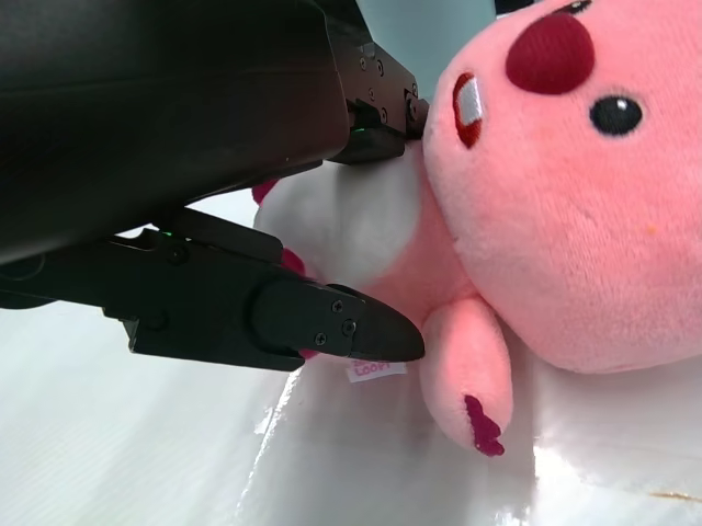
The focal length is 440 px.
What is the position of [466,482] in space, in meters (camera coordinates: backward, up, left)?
(-0.144, -0.073, -0.036)

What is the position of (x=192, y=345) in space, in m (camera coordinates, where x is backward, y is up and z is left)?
(-0.086, -0.016, 0.033)

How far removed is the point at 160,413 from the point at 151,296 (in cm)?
15.9

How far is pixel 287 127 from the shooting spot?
78mm

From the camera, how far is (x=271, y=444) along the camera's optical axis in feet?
0.582

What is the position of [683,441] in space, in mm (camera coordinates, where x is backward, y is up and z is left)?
(-131, -54, -99)

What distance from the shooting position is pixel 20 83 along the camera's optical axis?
0.050m

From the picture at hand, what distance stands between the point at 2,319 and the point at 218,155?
0.390 meters

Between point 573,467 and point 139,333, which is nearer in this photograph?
point 139,333

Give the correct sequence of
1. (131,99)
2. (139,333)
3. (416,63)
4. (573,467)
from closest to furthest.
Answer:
(131,99), (139,333), (573,467), (416,63)

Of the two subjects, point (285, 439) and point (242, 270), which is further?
point (285, 439)

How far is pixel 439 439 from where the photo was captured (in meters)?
0.156

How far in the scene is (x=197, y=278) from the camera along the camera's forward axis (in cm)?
8.6

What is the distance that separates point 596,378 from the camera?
5.96 inches

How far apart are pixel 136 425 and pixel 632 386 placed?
216mm

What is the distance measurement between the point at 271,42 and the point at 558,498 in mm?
146

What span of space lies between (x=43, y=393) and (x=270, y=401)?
166 mm

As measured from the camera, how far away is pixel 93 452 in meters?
0.212

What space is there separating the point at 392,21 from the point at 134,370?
244 millimetres

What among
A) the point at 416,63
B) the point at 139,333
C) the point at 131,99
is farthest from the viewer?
the point at 416,63

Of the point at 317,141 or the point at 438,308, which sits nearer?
the point at 317,141

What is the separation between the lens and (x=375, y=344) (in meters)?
0.117

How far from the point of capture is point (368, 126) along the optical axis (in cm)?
12.2
